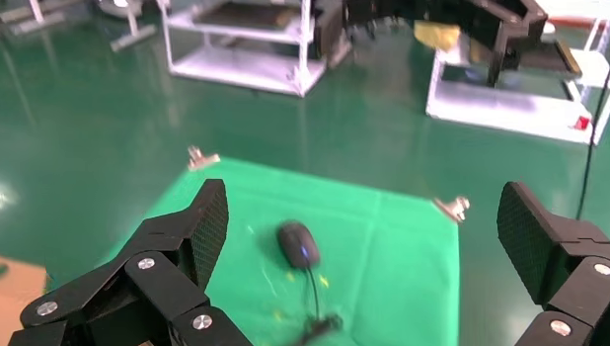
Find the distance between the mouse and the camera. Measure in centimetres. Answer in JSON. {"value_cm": 70.5}
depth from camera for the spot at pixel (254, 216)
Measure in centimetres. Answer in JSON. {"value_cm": 79.0}
